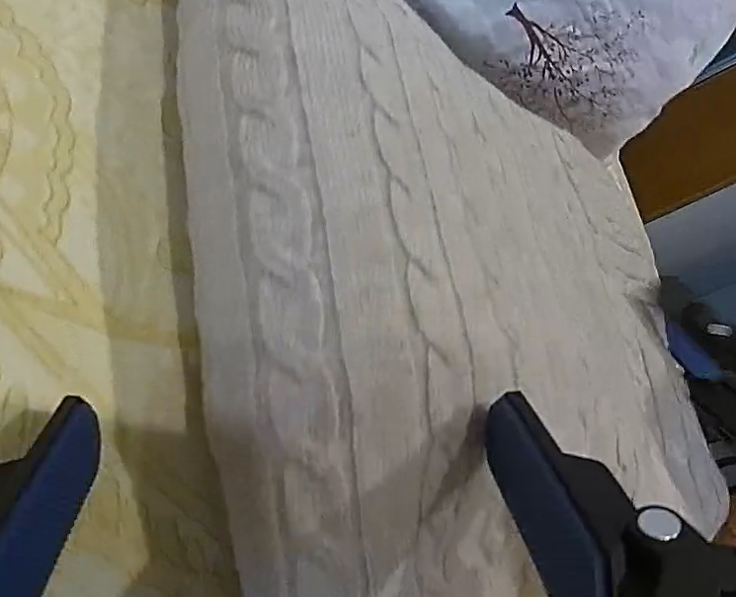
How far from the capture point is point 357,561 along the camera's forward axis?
0.11 meters

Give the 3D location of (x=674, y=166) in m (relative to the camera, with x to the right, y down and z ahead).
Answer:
(0.893, -0.359, 1.566)

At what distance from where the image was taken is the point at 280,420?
0.376ft

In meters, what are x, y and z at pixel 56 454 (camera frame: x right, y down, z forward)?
(-0.051, 0.027, 0.091)

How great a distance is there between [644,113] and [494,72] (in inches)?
5.81

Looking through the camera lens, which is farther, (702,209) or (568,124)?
(702,209)

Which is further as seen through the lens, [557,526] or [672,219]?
[672,219]

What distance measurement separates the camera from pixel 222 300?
124mm

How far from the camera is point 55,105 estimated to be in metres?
0.13

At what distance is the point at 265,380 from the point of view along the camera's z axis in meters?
0.12

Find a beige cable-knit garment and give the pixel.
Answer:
(399,317)

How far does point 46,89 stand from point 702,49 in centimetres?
39.5

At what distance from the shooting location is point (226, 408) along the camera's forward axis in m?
0.12

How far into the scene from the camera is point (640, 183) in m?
1.64

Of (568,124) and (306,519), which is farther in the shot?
(568,124)

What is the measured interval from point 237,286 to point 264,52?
2.44 inches

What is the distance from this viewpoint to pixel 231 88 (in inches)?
5.43

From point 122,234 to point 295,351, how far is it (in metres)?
0.06
